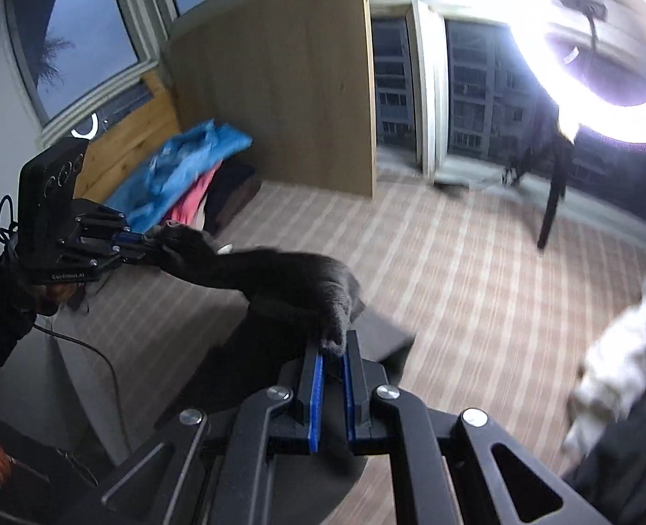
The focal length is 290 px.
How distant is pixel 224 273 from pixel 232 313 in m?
0.221

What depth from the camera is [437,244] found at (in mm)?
398

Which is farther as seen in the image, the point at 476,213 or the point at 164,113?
the point at 164,113

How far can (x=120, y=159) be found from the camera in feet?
1.836

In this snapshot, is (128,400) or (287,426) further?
(128,400)

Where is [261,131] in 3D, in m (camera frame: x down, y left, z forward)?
(-0.272, 0.130, 0.538)

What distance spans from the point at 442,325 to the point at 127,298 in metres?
0.551

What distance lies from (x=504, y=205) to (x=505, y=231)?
0.067m

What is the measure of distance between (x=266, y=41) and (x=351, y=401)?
0.560 metres

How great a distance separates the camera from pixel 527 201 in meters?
0.408

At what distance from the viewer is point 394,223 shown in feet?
1.454

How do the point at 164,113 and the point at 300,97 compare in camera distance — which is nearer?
the point at 300,97

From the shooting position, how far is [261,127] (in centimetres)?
53.0

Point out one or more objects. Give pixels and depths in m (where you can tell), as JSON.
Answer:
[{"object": "grey garment", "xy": [285, 279]}, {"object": "wooden panel", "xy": [285, 93], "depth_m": 0.456}, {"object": "blue garment", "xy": [184, 167], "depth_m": 0.410}]

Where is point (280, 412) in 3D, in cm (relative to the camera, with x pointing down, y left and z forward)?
(4.3, 1.2, 7.3)

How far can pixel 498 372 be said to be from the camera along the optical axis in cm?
26.1

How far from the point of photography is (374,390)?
7.9 cm

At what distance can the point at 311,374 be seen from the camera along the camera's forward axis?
8.7cm
